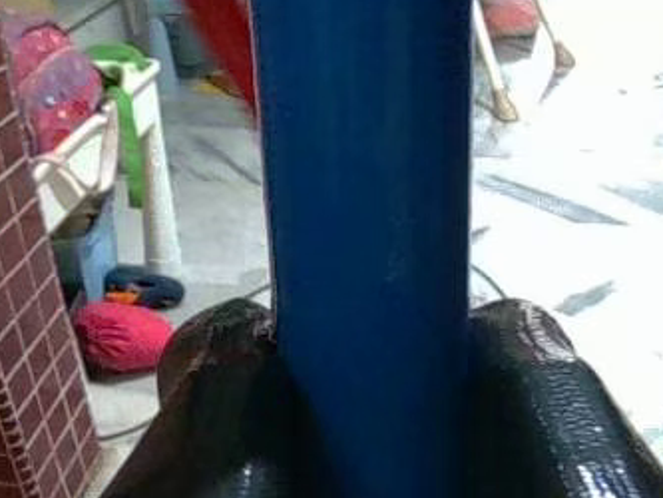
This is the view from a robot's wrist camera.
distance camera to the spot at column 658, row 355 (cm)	124.8
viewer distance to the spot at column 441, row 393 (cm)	7.9
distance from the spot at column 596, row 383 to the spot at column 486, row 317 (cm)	1.5
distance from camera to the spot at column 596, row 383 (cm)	7.6
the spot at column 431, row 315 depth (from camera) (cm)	7.6
